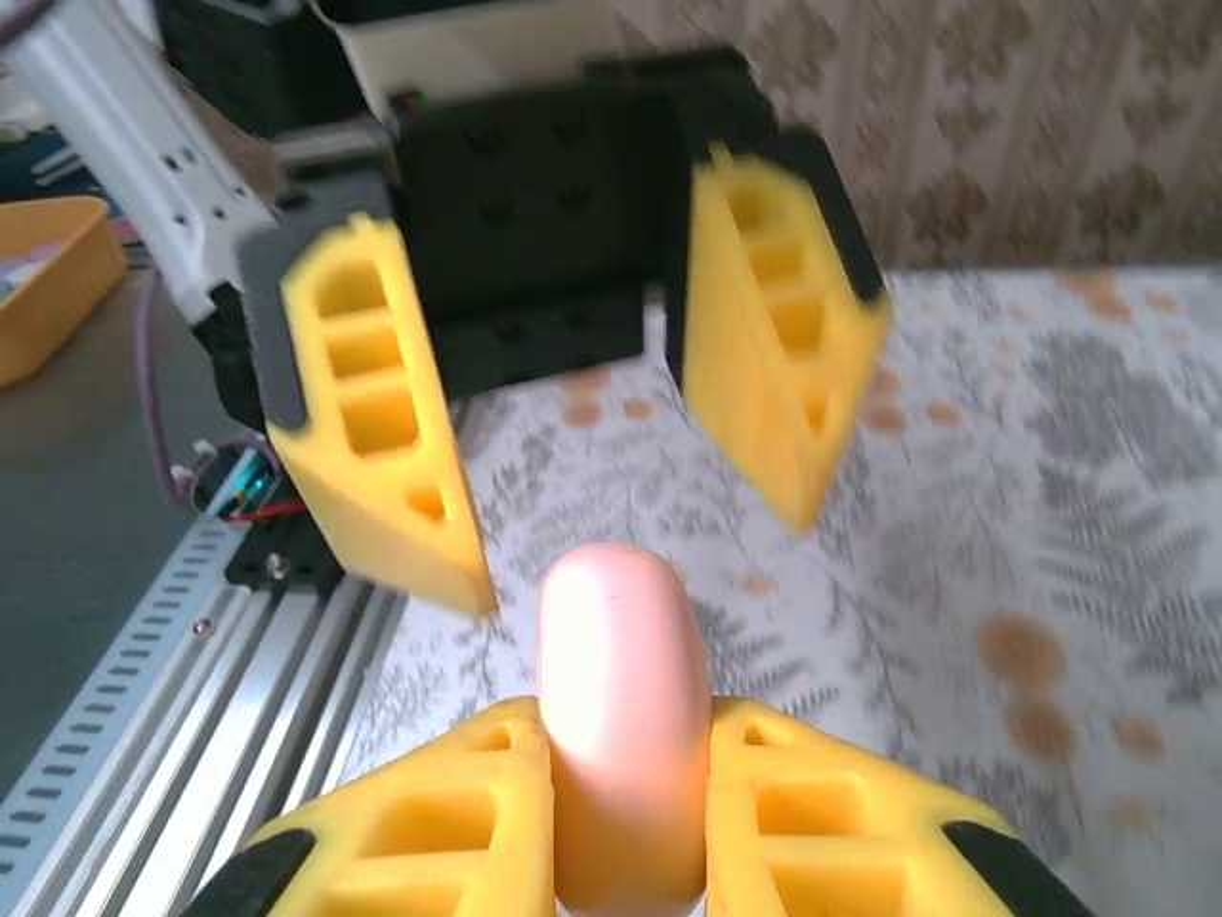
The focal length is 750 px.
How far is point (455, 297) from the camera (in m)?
0.159
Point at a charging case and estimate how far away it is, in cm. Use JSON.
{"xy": [615, 707], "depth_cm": 7.8}
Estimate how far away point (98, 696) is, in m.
0.395
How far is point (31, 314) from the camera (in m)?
0.619
